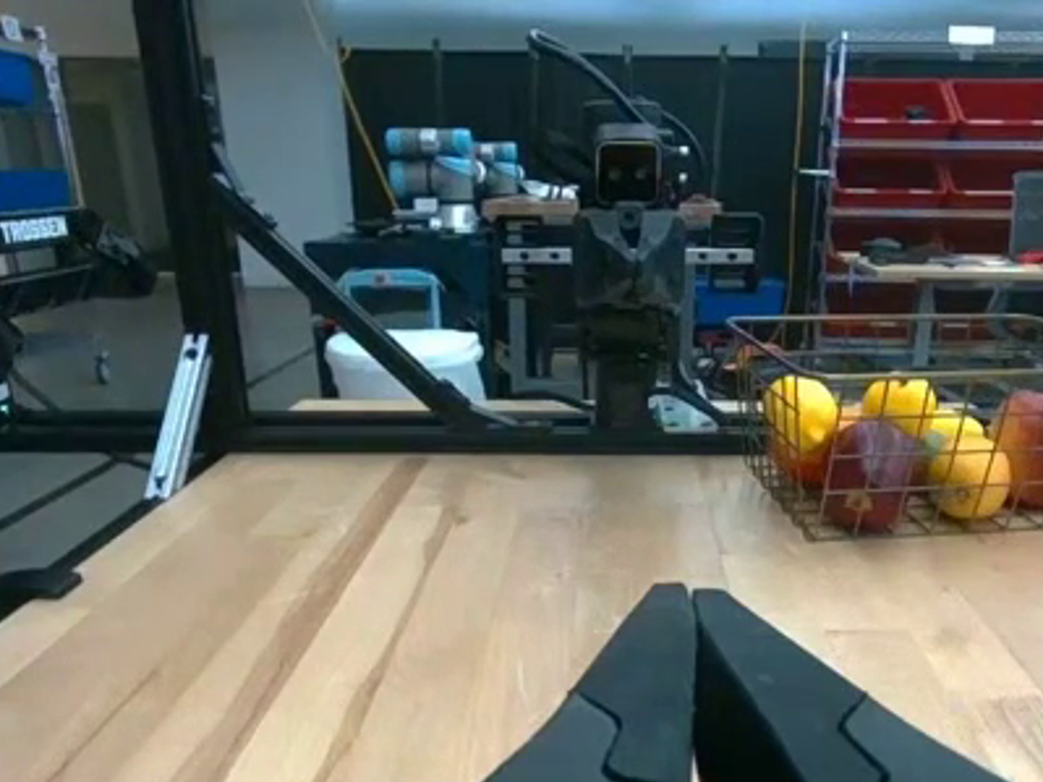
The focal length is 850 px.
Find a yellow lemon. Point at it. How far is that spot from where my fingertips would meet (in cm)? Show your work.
Where the fingertips would meet: at (698, 618), depth ≈ 10.9 cm
Yellow lemon: at (801, 406), depth ≈ 63.5 cm
Forward = object depth − fingertip depth = 63.5 − 10.9 = 52.6 cm
Right of the fingertips ≈ 12.8 cm
Down from the fingertips ≈ -6.9 cm
Total distance = √(forward² + right² + down²) = √(52.6² + 12.8² + (-6.9)²) = 54.6 cm
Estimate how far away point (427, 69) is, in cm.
459.0
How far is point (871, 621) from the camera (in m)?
0.485
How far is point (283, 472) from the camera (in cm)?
71.6
